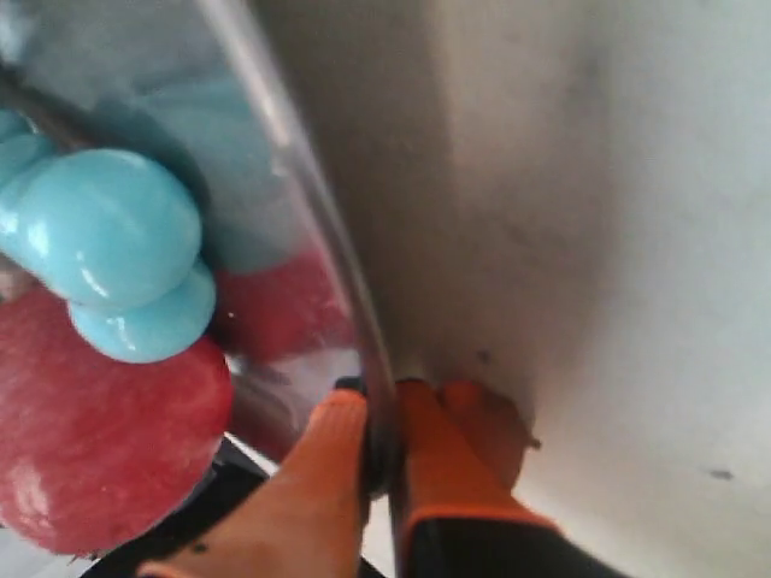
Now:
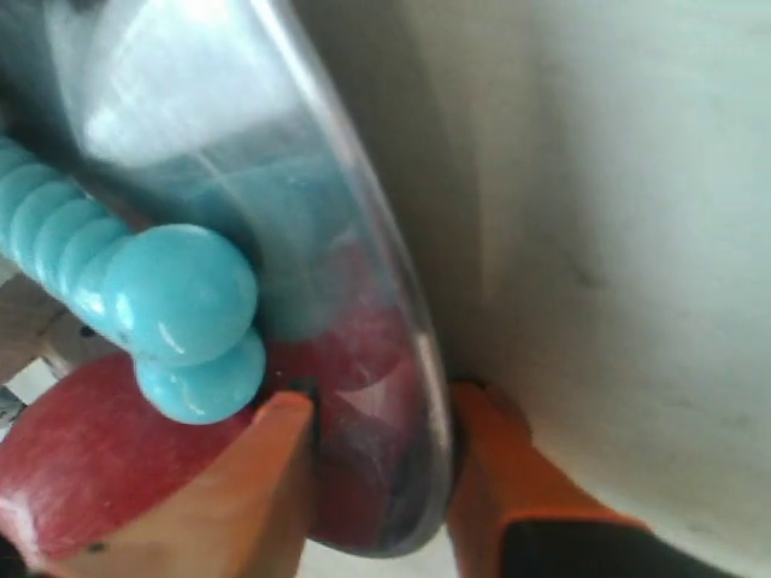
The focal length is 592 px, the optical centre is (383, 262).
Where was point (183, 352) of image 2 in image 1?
moved
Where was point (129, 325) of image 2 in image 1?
moved
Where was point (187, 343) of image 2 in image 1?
moved
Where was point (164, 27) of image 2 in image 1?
out of view
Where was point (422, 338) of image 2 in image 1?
moved
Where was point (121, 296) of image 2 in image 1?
moved
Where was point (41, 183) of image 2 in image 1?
out of view
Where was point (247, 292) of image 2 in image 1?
moved
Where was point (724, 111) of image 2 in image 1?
out of view
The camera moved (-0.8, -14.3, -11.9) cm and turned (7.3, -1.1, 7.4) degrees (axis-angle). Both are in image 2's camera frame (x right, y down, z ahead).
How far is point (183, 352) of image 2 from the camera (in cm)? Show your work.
Match in image 1: it moved, so can't triangulate
Estimated depth ≈ 11.2 cm
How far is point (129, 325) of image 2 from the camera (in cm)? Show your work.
Match in image 1: it moved, so can't triangulate
Estimated depth ≈ 11.0 cm
